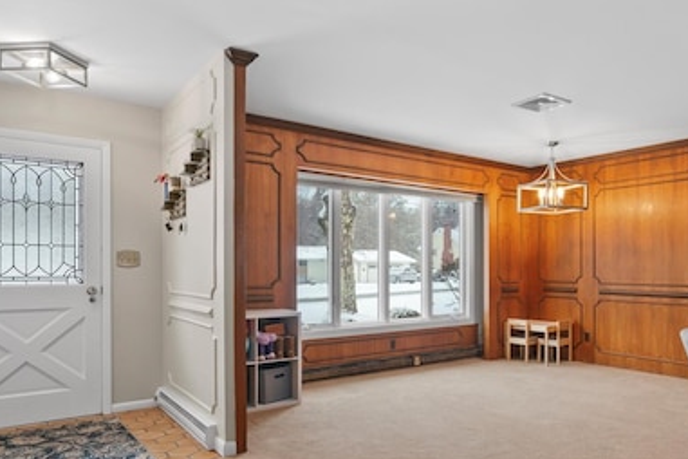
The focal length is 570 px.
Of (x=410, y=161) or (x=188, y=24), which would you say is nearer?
(x=188, y=24)

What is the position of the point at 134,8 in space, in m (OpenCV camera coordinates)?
(-1.00, -1.07, 3.10)

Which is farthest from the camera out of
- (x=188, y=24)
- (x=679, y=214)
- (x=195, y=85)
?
(x=679, y=214)

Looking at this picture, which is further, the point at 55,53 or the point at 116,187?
the point at 116,187

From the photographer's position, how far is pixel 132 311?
15.1 ft

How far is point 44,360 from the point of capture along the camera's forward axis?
14.1ft

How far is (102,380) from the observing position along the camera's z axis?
4457 mm

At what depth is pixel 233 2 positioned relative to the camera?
2.98 meters

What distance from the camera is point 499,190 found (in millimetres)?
6809

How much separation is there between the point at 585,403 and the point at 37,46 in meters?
4.39

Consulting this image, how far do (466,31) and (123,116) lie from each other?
278cm

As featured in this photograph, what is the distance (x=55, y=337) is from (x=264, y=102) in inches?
90.5

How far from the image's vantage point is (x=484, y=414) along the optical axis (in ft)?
13.3

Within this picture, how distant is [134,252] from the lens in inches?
183

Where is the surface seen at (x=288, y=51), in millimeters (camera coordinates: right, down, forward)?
(-308, -1048, 3603)

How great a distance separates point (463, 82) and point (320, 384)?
119 inches

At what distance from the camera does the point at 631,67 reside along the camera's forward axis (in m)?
3.57

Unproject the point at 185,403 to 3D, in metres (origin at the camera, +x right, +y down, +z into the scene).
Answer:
(-1.07, 1.21, 4.07)

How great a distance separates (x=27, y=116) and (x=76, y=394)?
1.97 metres

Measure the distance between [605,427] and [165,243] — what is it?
353 cm

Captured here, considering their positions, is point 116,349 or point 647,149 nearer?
point 116,349

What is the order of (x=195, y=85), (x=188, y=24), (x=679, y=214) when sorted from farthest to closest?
(x=679, y=214), (x=195, y=85), (x=188, y=24)

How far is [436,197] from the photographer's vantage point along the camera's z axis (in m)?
6.51
